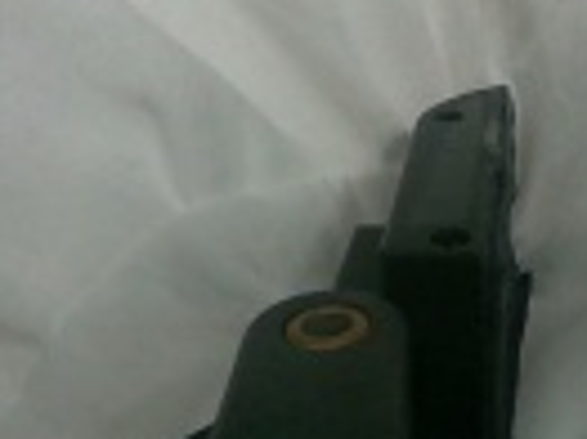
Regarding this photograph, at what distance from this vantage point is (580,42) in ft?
0.380

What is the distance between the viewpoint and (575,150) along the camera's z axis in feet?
0.386

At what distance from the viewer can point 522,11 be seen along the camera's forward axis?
120mm

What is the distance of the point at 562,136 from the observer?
0.387ft

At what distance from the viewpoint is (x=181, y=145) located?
4.97 inches

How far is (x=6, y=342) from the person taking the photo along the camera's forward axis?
126 millimetres

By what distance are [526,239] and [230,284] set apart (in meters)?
0.036

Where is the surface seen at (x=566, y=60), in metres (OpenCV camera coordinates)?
(0.034, -0.020, 0.117)

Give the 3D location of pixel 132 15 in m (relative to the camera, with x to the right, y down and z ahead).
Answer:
(-0.020, -0.026, 0.130)

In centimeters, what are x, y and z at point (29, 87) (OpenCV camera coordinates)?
(-3.1, -1.7, 13.0)

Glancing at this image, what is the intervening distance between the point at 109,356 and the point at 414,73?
0.050 meters

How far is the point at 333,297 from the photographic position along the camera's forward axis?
7.9 cm

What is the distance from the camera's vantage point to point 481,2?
12.4cm

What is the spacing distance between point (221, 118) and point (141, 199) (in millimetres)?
14

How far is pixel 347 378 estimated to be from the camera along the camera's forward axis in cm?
6.9
